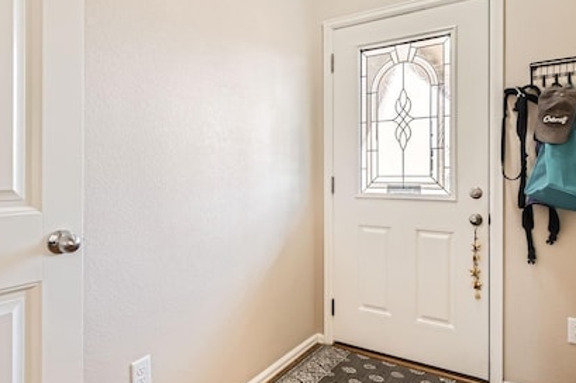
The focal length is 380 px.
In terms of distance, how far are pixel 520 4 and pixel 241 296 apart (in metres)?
1.98

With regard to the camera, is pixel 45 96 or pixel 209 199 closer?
pixel 45 96

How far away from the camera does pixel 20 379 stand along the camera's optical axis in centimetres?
100

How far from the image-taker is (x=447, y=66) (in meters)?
1.98

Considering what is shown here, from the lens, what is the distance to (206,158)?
1.72 metres

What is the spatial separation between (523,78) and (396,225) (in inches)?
39.6

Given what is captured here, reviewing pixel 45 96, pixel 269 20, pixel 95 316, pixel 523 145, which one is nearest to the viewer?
pixel 45 96

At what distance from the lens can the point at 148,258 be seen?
4.90 ft

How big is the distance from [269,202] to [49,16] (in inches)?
52.2

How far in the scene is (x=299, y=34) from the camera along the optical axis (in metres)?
2.29

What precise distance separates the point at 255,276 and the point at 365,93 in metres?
1.24

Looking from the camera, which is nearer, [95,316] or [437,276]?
[95,316]

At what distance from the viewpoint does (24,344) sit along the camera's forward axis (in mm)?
1003

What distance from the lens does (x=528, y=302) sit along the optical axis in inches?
71.1

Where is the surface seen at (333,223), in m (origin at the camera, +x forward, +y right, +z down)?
(2.42, 0.29, 0.20)

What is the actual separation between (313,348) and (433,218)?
1107 mm

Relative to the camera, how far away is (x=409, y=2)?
205cm

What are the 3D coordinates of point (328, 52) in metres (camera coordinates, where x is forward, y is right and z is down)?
(2.36, 0.27, -0.88)

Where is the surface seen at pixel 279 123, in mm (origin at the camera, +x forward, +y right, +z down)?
(2159, -40, -392)

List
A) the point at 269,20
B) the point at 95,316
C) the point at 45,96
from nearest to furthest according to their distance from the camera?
the point at 45,96
the point at 95,316
the point at 269,20

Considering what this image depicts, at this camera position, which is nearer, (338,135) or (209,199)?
(209,199)

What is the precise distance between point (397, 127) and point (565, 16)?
3.05ft

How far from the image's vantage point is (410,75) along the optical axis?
6.92ft
